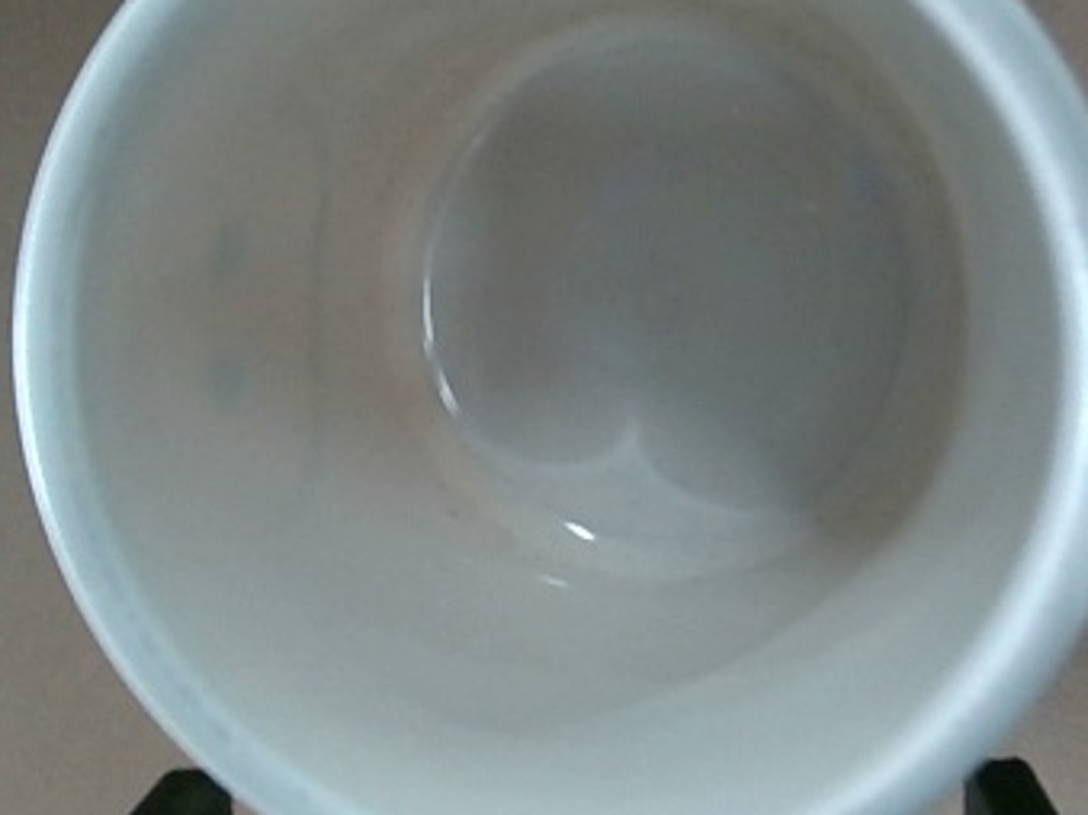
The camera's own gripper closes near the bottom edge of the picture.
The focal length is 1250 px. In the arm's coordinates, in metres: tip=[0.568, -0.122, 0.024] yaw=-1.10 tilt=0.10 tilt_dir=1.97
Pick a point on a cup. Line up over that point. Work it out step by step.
Cup: at (582, 332)
Going straight down, the gripper lands at: (603, 781)
Offset right in the image ≈ -0.007 m
Offset up in the image ≈ 0.056 m
Image right, in the arm's axes = (cos(yaw), sin(yaw)) = (cos(-1.10), sin(-1.10)) = (0.454, -0.891)
Image up, in the arm's axes = (-sin(yaw), cos(yaw)) = (0.891, 0.454)
Move = offset right × image right + offset up × image up = -0.007 × (0.454, -0.891) + 0.056 × (0.891, 0.454) = (0.047, 0.032) m
Goal = tip + move = (0.568, -0.122) + (0.047, 0.032) = (0.615, -0.090) m
Distance to move = √(0.047² + 0.032²) = 0.057 m
Lined up before the move (within 0.02 m)? 0.057 ≥ 0.02, so no
